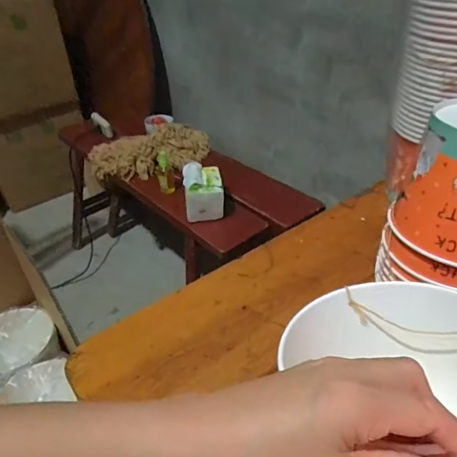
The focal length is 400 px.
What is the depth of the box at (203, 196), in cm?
104.0
